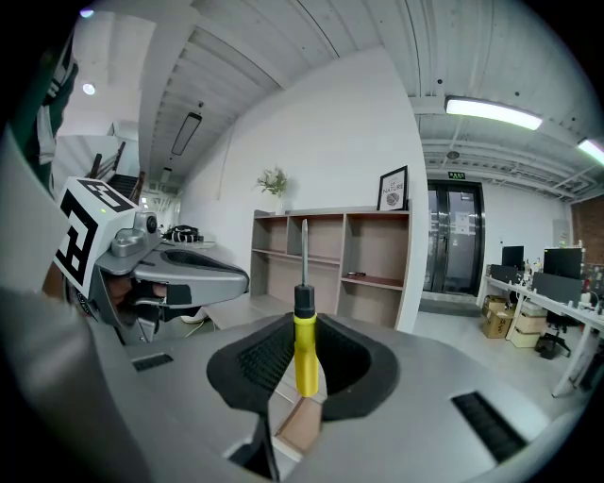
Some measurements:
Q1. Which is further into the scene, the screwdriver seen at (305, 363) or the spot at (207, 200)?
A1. The spot at (207, 200)

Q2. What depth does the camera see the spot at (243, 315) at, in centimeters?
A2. 69.1 centimeters

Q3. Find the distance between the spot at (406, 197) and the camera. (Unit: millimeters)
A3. 472 millimeters

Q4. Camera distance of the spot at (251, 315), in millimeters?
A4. 706 millimeters

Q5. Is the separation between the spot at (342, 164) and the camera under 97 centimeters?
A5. Yes

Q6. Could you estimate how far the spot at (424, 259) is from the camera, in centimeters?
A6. 51.0 centimeters

